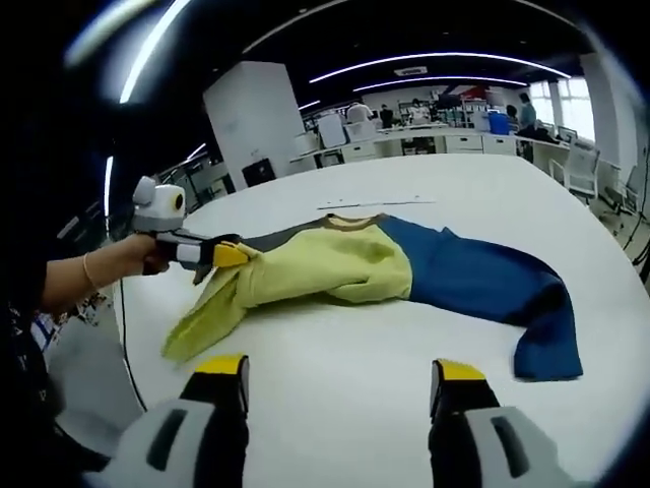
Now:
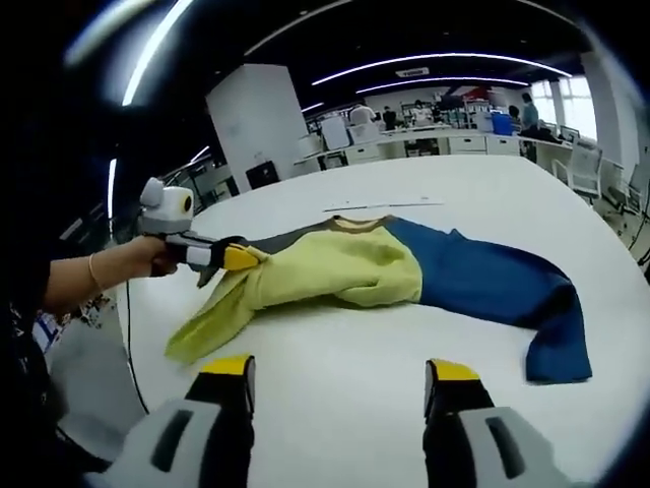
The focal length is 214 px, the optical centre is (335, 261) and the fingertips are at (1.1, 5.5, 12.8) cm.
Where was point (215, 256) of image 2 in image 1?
[205, 253]
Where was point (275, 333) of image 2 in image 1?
[269, 332]
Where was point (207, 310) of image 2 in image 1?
[199, 308]
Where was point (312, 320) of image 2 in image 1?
[305, 318]
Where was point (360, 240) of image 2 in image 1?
[352, 237]
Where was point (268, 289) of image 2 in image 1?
[261, 287]
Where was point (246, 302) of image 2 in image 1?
[238, 300]
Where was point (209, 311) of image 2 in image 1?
[201, 309]
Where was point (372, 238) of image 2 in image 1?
[364, 235]
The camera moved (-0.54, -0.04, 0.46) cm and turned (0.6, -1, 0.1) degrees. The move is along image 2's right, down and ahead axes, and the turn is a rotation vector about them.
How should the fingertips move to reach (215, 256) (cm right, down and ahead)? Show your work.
In image 1: (205, 253)
Lens distortion: too large to triangulate
Depth ≈ 24.3 cm
Right of the camera ≈ -15.3 cm
Down from the camera ≈ -0.6 cm
Offset = (right, down, depth) - fingertips = (-15.3, -0.6, 24.3) - (1.1, 5.5, 12.8) = (-16.4, -6.1, 11.5) cm
Between the fingers? no
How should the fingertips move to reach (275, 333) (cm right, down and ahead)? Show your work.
In image 1: (269, 332)
Lens distortion: small
Corrected for the turn = (269, 332) rotated by (-0.6, 1, -0.1) degrees = (273, 334)
Parallax in x = 273 - 275 = -2 px, too small to triangulate
Depth ≈ 23.9 cm
Right of the camera ≈ -7.2 cm
Down from the camera ≈ 8.7 cm
Offset = (right, down, depth) - fingertips = (-7.2, 8.7, 23.9) - (1.1, 5.5, 12.8) = (-8.3, 3.2, 11.1) cm
Between the fingers? no
